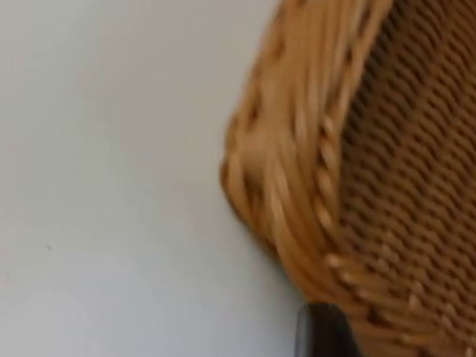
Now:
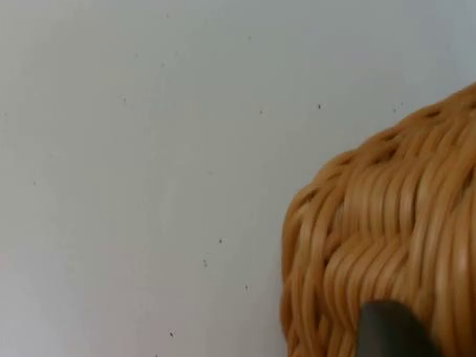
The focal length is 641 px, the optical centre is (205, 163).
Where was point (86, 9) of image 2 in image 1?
out of view
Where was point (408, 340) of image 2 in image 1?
on the gripper
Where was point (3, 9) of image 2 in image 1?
out of view
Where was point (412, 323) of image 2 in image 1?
on the gripper
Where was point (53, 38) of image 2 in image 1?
out of view
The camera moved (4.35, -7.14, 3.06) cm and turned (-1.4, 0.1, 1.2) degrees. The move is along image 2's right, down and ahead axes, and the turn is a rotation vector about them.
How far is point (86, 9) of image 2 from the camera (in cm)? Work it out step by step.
Match in image 1: out of view, so can't triangulate
Estimated depth ≈ 20.5 cm
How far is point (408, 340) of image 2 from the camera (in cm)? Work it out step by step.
Match in image 1: it moves with the camera, so can't triangulate
Estimated depth ≈ 9.9 cm
